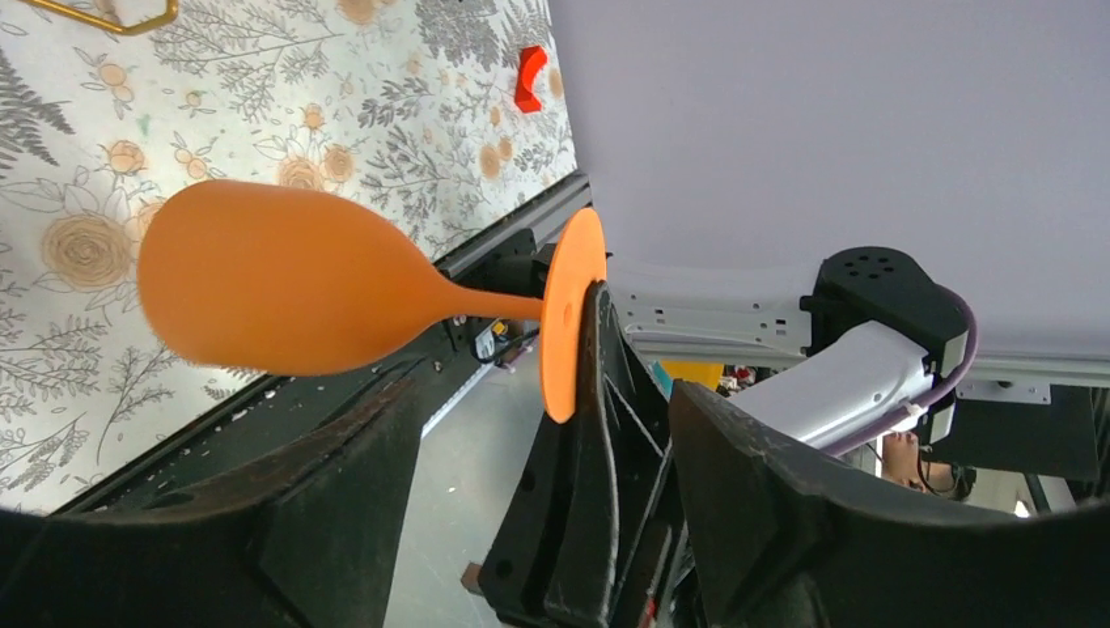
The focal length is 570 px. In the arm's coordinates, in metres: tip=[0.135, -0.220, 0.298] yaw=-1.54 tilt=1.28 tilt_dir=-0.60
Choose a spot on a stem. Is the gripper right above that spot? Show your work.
Stem: at (491, 306)
Spot straight below the gripper: (36, 358)
Gap right in the picture ≈ 0.042 m
Gap up in the picture ≈ 0.025 m
Picture right, in the arm's axes = (cos(yaw), sin(yaw)) = (cos(-1.54), sin(-1.54)) = (0.031, -1.000)
Picture up, in the arm's axes = (-sin(yaw), cos(yaw)) = (1.000, 0.031)
Move = gap right * picture right + gap up * picture up = 0.042 * (0.031, -1.000) + 0.025 * (1.000, 0.031) = (0.026, -0.041) m
New position = tip + move = (0.135, -0.220) + (0.026, -0.041) = (0.161, -0.261) m
Distance to move = sqrt(0.026^2 + (-0.041)^2) = 0.049 m
Lined up (within 0.02 m)? 0.049 >= 0.02, so no
